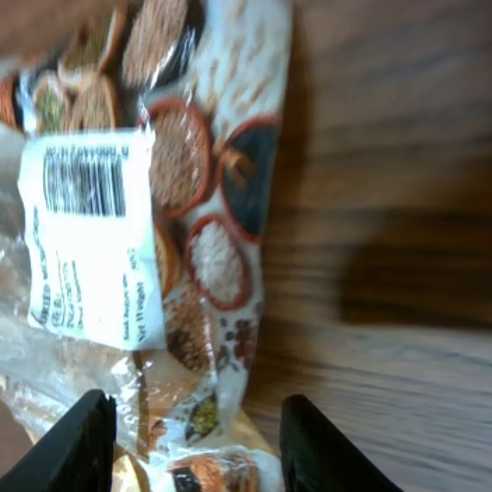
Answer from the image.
Input: With col = int(2 * x / width), which index would the snack pouch located at 49,179 get, column 1 or column 0?
Output: column 0
Input: Because of the snack pouch located at 49,179, which side of the frame is the safe lane, left or right?
Output: right
Input: If this photo were flipped left to right, which half would the white label located at 95,295 appear in, right or left?
Output: right
